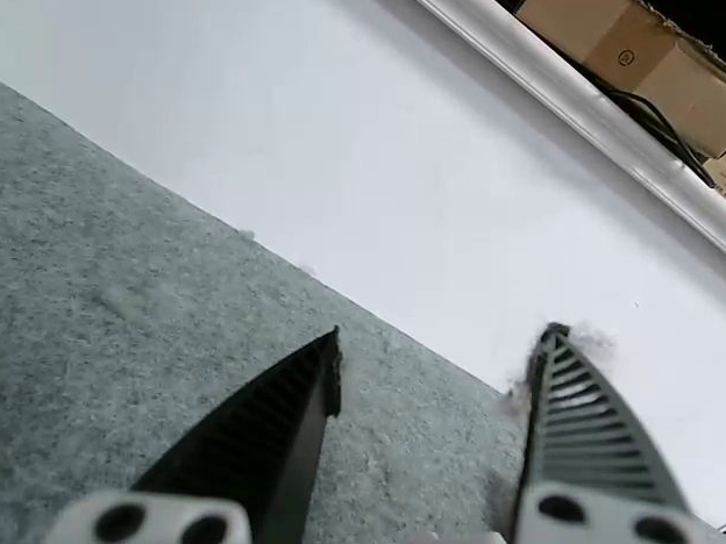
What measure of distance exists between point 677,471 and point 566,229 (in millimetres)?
337

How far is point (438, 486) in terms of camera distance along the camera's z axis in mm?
358

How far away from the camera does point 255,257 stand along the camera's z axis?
44.4cm

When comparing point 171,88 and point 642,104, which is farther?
point 171,88

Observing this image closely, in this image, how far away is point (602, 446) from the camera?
0.085m

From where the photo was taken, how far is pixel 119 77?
0.406m

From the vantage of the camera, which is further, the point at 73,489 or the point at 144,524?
the point at 73,489

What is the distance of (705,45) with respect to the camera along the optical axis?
35.4cm

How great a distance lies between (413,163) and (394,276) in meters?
0.106

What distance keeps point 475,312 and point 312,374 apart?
40.0 centimetres

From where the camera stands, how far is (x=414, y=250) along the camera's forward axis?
0.470m

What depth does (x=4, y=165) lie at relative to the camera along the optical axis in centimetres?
33.7

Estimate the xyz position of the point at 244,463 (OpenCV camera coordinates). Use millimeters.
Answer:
(-20, 32, 88)

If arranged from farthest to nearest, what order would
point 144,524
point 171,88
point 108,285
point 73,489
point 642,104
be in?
point 171,88
point 642,104
point 108,285
point 73,489
point 144,524

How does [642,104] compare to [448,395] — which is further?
[448,395]

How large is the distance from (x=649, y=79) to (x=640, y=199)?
0.371 ft

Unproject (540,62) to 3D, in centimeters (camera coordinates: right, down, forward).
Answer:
(12.6, -14.9, 37.5)

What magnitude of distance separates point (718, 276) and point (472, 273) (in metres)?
0.222

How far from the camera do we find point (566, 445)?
0.087 metres

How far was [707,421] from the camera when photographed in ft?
1.822

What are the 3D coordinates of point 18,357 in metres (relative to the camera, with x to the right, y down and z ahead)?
(-0.158, 0.039, 0.240)

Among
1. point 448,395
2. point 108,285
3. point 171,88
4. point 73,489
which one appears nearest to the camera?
point 73,489

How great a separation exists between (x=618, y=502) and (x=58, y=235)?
1.098 ft
